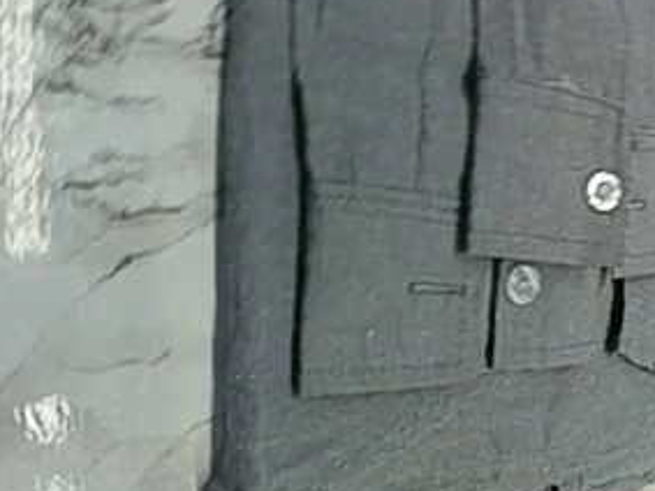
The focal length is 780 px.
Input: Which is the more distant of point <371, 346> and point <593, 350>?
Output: Point <593, 350>
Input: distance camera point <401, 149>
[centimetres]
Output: 20.3 centimetres
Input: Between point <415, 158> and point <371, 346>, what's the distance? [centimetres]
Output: 5.0 centimetres
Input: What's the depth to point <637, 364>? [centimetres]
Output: 27.4 centimetres
